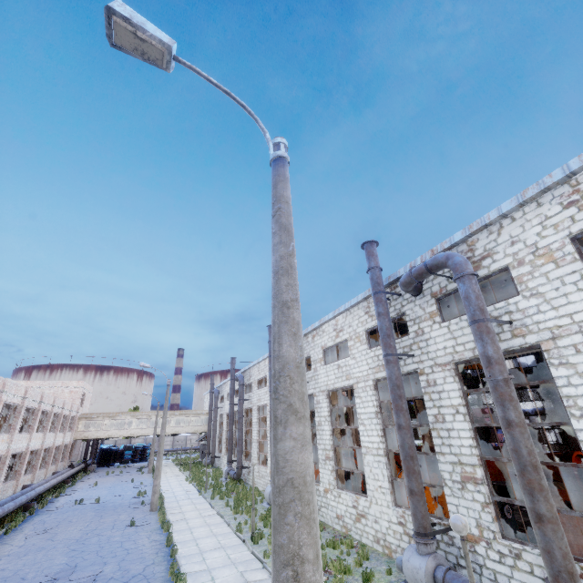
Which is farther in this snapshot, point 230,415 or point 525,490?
point 230,415

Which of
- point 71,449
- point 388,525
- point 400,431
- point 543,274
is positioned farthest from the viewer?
point 71,449

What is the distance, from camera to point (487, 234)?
1003cm

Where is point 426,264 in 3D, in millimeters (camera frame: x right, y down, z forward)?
(4945, -982, 10656)

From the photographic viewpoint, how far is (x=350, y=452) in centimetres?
3800

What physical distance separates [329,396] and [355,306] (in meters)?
5.96

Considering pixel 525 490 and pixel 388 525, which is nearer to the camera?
pixel 525 490

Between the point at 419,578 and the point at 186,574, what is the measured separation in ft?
26.3

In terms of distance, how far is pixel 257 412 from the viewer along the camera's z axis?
94.9 ft

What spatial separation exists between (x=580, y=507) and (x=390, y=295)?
929cm

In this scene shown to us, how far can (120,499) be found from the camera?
24594 mm

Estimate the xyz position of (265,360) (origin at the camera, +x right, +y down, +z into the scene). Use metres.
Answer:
(-2.55, 6.75, 28.61)

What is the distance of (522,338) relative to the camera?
28.4 ft

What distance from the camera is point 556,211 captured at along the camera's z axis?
8312 mm

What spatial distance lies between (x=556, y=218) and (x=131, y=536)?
23658mm

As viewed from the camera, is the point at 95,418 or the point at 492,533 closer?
the point at 492,533

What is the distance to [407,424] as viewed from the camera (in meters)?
10.8

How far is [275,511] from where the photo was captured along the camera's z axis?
7.91 ft

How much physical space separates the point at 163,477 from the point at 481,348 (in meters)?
39.2

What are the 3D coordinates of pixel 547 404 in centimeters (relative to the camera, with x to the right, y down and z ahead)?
(3664, 1621, 4166)

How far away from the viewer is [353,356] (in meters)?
15.9

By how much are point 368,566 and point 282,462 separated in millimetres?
13094

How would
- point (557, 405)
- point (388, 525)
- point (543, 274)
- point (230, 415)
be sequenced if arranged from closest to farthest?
point (543, 274) < point (388, 525) < point (557, 405) < point (230, 415)
